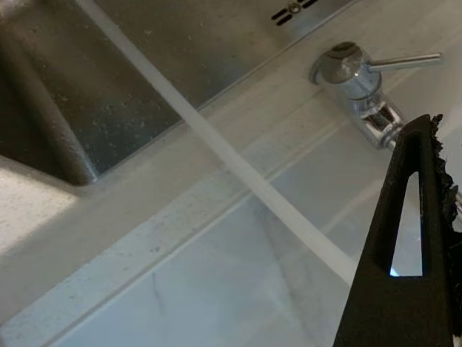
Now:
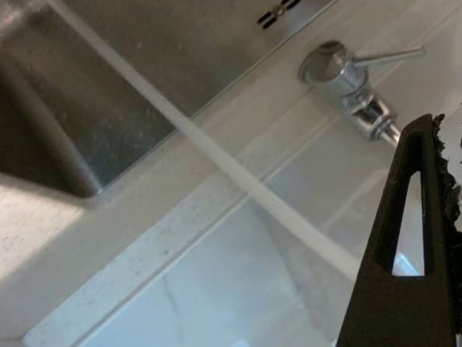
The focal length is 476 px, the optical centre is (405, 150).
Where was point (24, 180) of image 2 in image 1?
[17, 162]
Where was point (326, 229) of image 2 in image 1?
[326, 236]
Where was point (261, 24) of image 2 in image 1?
[275, 20]
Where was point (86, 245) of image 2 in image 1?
[75, 235]
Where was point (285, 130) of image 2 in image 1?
[290, 131]
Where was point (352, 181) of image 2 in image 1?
[355, 188]
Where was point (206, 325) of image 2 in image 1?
[193, 328]
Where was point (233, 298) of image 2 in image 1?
[223, 301]
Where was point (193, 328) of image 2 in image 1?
[179, 330]
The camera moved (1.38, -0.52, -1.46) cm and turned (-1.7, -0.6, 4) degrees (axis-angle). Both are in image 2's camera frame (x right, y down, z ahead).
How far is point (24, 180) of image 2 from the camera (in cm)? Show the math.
Match in image 1: (17, 162)
Lens distortion: small
Corrected for the turn = (17, 162) rotated by (1.7, 0.6, -4) degrees = (27, 174)
Shift in y = 174 - 180 = -6 px, too small to triangulate
Estimated depth ~ 36.6 cm
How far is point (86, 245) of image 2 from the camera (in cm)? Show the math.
Match in image 1: (75, 235)
Lens distortion: small
Corrected for the turn = (75, 235) rotated by (1.7, 0.6, -4) degrees = (90, 242)
Shift in x = 90 - 86 = 4 px, too small to triangulate
Estimated depth ~ 45.6 cm
